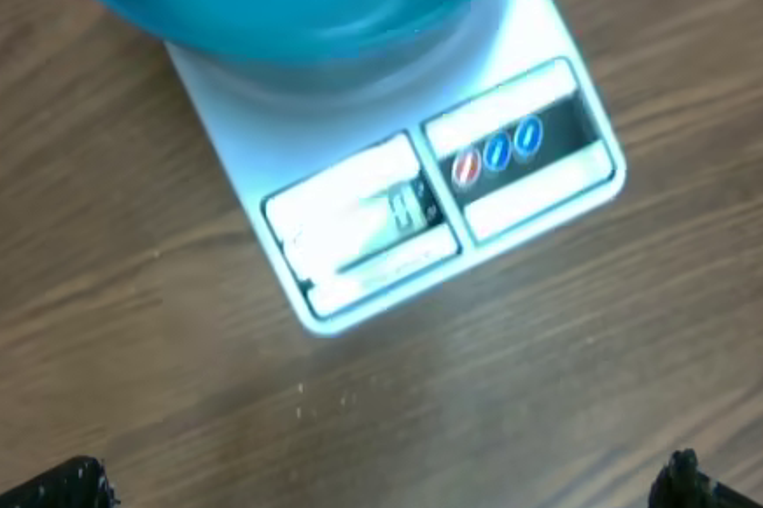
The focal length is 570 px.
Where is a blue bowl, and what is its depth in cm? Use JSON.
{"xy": [287, 18], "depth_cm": 21.5}
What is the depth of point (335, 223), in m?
0.233
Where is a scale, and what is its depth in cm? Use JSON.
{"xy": [405, 172], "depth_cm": 23.3}
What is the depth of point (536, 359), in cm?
25.1
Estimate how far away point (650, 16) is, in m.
0.256
